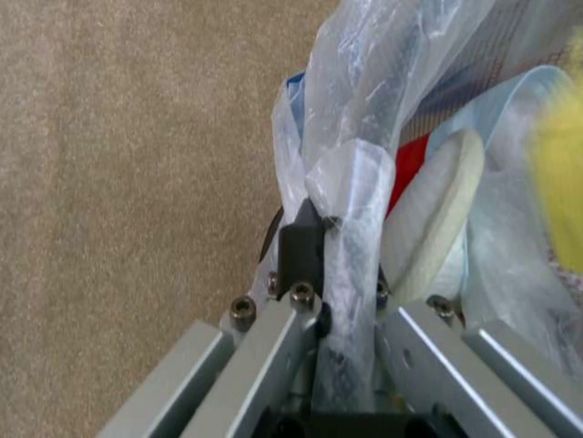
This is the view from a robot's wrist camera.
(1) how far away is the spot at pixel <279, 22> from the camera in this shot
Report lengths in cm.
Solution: ~49.5 centimeters
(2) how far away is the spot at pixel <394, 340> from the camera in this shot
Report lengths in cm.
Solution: ~9.2 centimeters
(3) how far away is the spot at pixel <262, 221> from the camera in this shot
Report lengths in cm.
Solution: ~42.7 centimeters
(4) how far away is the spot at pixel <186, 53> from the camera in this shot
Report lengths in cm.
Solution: ~44.5 centimeters
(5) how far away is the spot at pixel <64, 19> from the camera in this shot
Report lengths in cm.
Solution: ~40.6 centimeters
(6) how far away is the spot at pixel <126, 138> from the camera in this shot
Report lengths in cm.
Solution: ~40.1 centimeters
